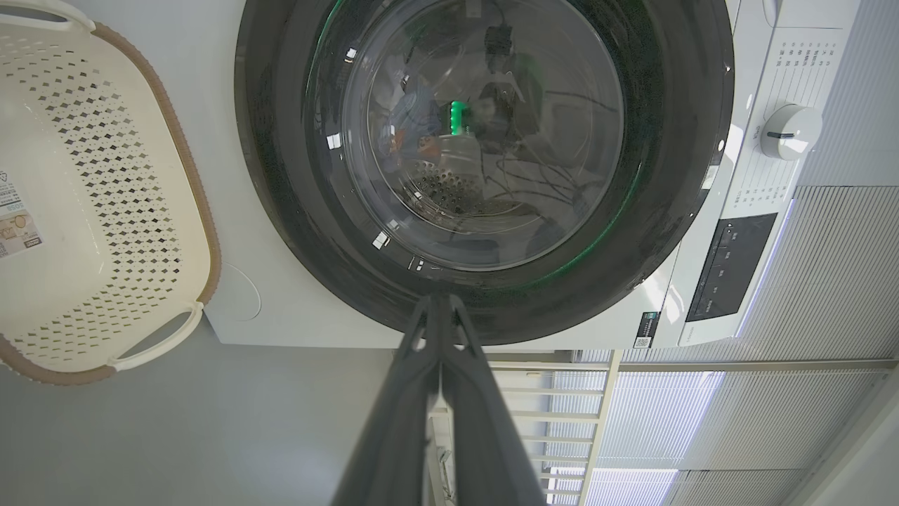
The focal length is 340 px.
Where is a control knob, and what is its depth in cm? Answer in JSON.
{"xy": [790, 131], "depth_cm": 28.6}
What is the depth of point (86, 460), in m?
0.34
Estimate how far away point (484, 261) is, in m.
0.40
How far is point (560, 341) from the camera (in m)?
0.45
